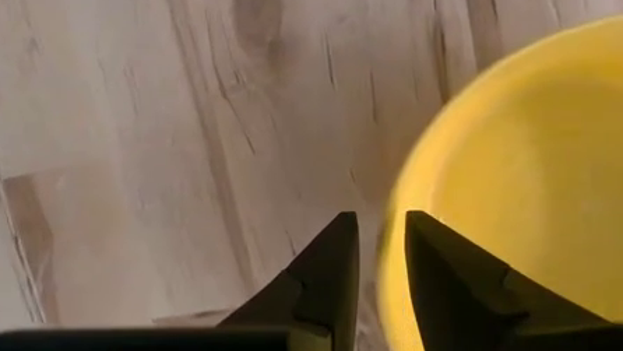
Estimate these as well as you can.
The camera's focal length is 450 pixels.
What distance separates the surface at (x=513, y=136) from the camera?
14.6 centimeters.
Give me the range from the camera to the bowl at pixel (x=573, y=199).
14.9 centimeters.
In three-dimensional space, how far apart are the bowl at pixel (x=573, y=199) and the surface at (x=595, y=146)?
1.9 centimeters.
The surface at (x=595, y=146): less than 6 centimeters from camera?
No.
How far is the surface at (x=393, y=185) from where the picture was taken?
15.4 centimeters.
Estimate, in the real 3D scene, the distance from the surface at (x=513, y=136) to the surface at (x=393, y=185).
4.3 centimeters.
